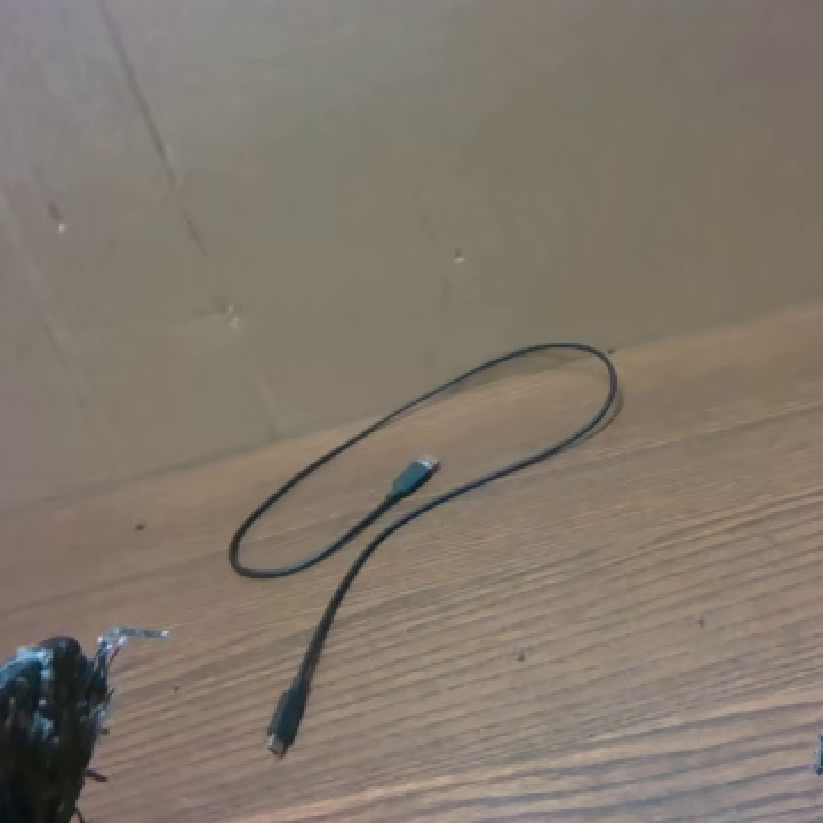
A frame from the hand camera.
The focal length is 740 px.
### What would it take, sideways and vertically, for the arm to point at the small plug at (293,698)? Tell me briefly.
The offset is 8.9 cm to the left and 20.6 cm down.

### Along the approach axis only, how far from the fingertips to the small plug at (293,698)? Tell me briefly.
19.6 cm in the pointing direction.

